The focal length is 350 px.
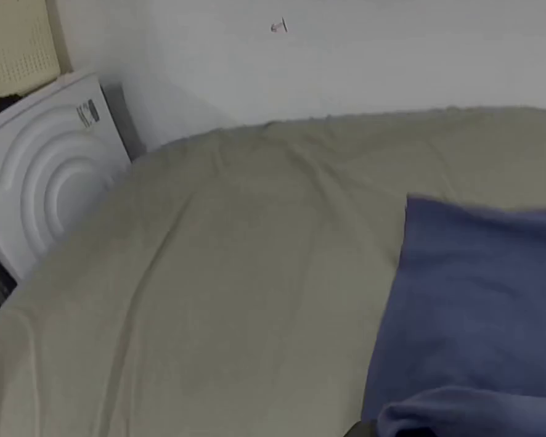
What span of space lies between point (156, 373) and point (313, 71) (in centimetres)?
88.4

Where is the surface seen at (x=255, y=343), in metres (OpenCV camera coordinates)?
(-0.021, 0.116, 0.321)

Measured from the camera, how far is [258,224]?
0.50 metres

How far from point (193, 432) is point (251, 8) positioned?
102.0 cm

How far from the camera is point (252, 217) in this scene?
51.8 cm

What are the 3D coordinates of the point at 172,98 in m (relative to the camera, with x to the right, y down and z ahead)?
(-0.363, -0.412, 1.175)

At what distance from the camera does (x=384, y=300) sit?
0.31m

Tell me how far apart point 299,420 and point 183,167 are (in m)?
0.68

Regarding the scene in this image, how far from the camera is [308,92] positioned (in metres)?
1.01

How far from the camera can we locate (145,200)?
2.405ft

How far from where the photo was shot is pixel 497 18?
69.4 centimetres

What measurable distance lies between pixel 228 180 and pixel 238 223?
176 mm

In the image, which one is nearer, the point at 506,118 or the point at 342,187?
the point at 342,187

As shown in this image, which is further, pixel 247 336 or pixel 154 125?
pixel 154 125

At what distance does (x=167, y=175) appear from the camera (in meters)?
0.81

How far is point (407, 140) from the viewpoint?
0.61 metres

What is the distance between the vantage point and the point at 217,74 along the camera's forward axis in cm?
107.4

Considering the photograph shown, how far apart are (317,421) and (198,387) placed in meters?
0.12

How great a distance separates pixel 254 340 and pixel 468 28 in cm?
90.5

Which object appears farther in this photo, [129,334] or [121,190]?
[121,190]

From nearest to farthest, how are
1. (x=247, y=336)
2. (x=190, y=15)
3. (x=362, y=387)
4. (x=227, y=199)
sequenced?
(x=362, y=387)
(x=247, y=336)
(x=227, y=199)
(x=190, y=15)

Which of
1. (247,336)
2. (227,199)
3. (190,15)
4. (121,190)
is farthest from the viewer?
(190,15)

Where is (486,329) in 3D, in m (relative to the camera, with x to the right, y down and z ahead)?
(0.169, 0.089, 0.234)
